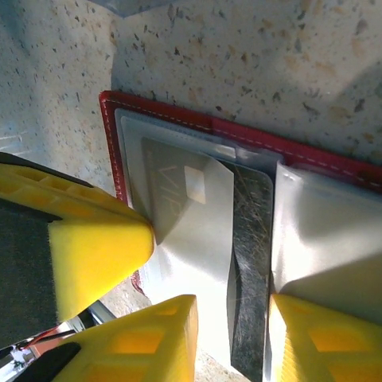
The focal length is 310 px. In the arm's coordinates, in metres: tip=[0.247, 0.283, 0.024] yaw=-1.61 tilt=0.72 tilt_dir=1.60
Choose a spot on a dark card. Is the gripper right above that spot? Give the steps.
Dark card: at (249, 263)
Spot straight below the gripper: (250, 294)
Gap right in the picture ~ -0.001 m
Gap up in the picture ~ 0.012 m
Picture right, in the arm's axes = (cos(yaw), sin(yaw)) = (cos(-1.61), sin(-1.61)) = (-0.039, -0.999)
Picture up, in the arm's axes = (-sin(yaw), cos(yaw)) = (0.999, -0.039)
Move = gap right * picture right + gap up * picture up = -0.001 * (-0.039, -0.999) + 0.012 * (0.999, -0.039) = (0.012, 0.001) m
New position = tip + move = (0.247, 0.283) + (0.012, 0.001) = (0.259, 0.284) m
Length of the move = sqrt(0.012**2 + 0.001**2) = 0.012 m
Lined up (within 0.02 m)? 0.012 < 0.02, so yes
